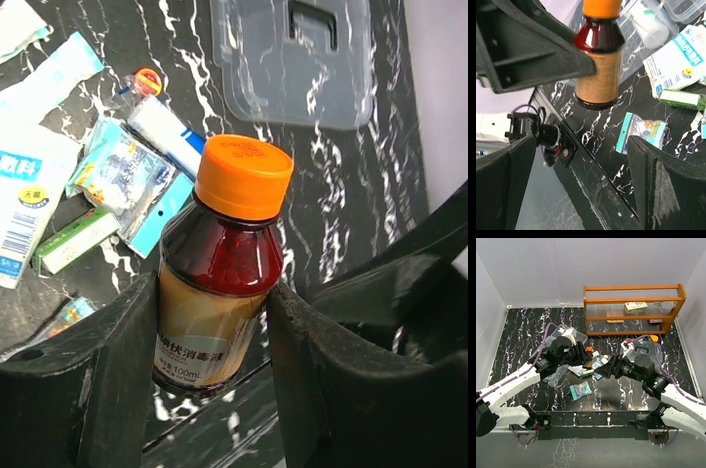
The distance from the camera to the small green box at [78, 238] is twenty-six centimetres.
Straight-line distance, the loose packets at [122, 180] to the brown bottle at [223, 244]: twenty centimetres.
The distance from the camera to the loose packets at [122, 180] comes out to twenty-nine centimetres.
Relative to the camera, pixel [221, 233] sits at a depth of twelve centimetres.
In this image, the depth of pixel [380, 110] is roughly fifty-four centimetres.
From the viewpoint of this photo, the brown bottle at [223, 244] is twelve centimetres away.
